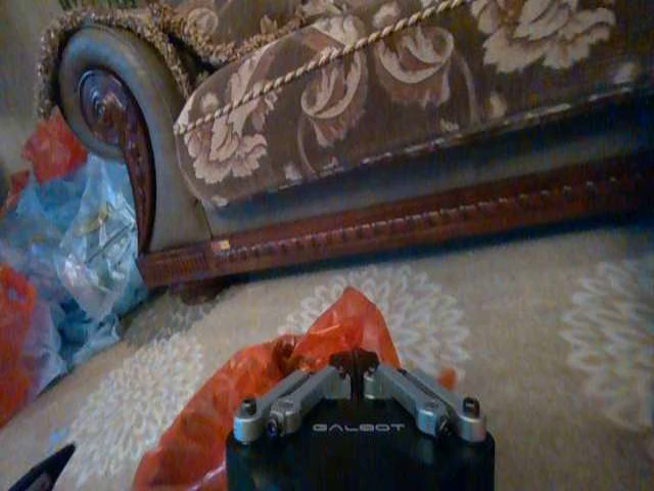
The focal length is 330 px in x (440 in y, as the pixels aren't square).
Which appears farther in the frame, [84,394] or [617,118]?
[84,394]

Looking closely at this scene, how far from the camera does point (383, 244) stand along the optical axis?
80.6 cm

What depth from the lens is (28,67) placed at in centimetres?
190.4

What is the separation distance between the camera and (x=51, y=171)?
1.18 metres

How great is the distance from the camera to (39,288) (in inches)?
36.61

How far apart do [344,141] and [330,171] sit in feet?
0.19

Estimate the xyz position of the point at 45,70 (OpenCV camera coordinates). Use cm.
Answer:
(-66.4, -31.8, 77.3)

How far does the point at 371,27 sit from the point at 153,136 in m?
0.56

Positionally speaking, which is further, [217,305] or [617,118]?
[217,305]

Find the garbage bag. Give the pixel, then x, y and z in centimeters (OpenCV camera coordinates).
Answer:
[227, 394], at (-10.6, 11.0, 34.2)

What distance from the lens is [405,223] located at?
782 mm

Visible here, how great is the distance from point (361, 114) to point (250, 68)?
0.25 m

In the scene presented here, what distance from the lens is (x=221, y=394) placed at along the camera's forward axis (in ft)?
1.12

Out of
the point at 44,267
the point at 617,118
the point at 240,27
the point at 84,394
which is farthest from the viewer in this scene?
the point at 44,267

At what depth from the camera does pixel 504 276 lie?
2.473 ft

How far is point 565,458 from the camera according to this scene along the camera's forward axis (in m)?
0.47

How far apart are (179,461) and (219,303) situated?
2.426 feet

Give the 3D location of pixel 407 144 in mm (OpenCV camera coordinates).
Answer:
(146, -151, 627)
